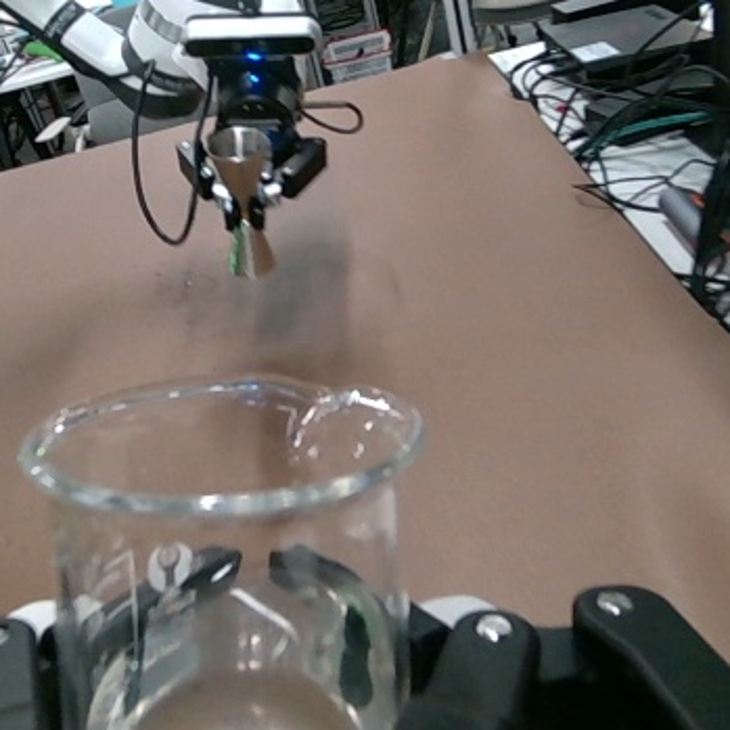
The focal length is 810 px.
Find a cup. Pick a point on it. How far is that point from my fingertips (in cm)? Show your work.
Where the fingertips would meet: at (265, 548), depth ~ 16.4 cm
Cup: at (233, 601), depth ~ 10.0 cm
Ahead = object depth - fingertip depth = 10.0 - 16.4 = -6.4 cm
Right of the fingertips ~ 0.0 cm
Down from the fingertips ~ -1.7 cm
Total distance = sqrt(ahead**2 + right**2 + down**2) = sqrt((-6.4)**2 + 0.0**2 + (-1.7)**2) = 6.6 cm
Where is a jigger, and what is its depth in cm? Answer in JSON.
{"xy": [237, 147], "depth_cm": 59.8}
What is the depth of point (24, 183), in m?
1.463
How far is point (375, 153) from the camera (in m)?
1.135
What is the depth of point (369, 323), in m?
0.751
